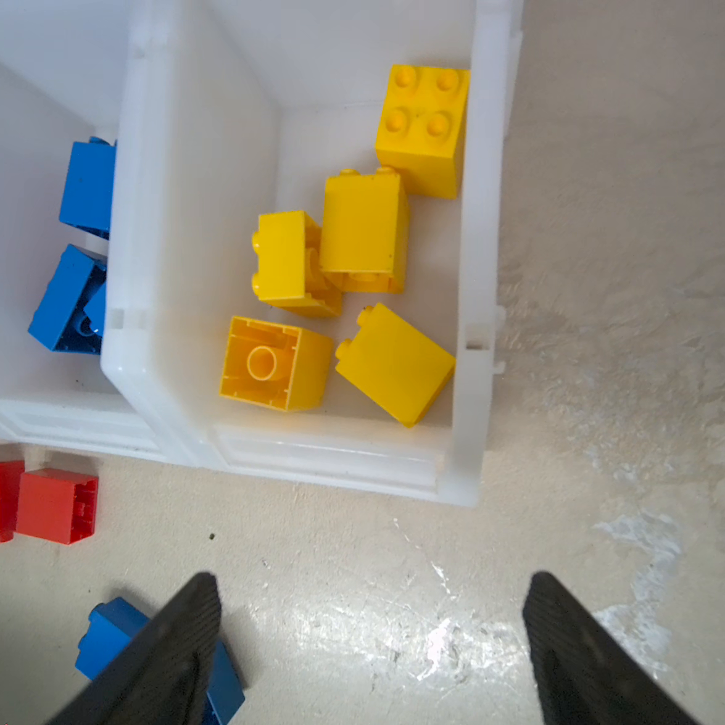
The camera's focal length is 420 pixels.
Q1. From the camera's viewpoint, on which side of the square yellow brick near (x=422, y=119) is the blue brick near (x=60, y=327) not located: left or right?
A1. Right

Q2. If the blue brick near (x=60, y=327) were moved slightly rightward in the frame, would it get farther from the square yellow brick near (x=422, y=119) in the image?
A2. No

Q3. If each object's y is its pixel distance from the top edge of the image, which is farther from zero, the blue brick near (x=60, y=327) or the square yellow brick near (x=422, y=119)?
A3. The blue brick

